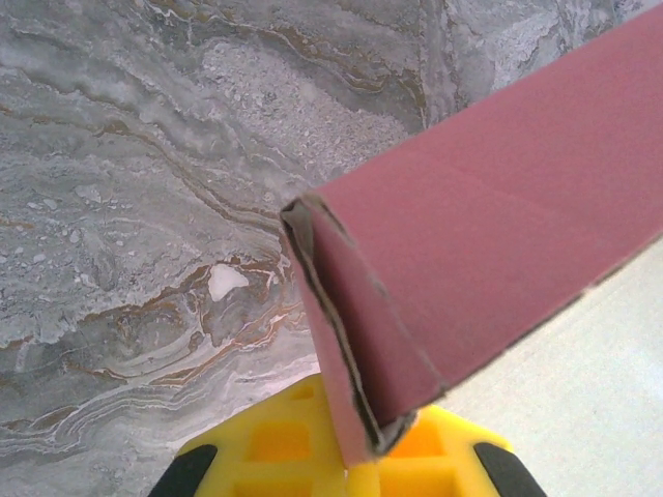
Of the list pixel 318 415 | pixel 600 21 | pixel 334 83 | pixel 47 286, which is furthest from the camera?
pixel 600 21

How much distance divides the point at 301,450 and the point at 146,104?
190mm

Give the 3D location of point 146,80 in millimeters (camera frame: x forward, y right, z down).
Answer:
(201, -95, -84)

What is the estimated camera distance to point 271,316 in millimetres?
231

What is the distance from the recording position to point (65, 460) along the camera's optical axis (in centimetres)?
17.4

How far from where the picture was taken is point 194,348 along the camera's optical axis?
0.207 metres

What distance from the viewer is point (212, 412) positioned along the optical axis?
210 millimetres

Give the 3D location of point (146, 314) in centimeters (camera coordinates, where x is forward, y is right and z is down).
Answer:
(19.5, -9.2, 3.1)

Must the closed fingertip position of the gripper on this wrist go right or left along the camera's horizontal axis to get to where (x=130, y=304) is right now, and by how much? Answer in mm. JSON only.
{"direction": "left", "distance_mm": 99}

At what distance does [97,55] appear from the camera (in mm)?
190

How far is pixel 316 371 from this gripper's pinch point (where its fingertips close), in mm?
157

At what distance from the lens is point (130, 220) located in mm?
194

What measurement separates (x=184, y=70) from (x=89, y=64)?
0.044 m

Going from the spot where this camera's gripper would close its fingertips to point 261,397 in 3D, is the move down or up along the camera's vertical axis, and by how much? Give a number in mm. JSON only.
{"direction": "down", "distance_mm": 47}

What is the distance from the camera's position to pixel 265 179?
0.766 ft

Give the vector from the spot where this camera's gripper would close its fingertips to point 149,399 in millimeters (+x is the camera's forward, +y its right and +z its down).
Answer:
(101, -91, 37)

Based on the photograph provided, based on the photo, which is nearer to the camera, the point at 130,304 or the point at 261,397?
the point at 130,304

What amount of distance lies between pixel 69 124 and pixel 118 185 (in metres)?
0.033

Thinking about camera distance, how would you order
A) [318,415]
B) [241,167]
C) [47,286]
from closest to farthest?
[318,415] → [47,286] → [241,167]

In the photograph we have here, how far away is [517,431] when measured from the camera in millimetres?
162

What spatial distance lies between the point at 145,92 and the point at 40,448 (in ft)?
0.550

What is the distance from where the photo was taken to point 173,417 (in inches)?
7.84

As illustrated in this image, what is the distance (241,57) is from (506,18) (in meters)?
0.277

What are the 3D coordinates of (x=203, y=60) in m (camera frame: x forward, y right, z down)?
(0.217, -0.072, -0.102)

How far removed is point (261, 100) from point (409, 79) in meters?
0.125

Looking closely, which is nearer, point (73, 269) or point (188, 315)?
point (73, 269)

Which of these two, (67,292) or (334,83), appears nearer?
(67,292)
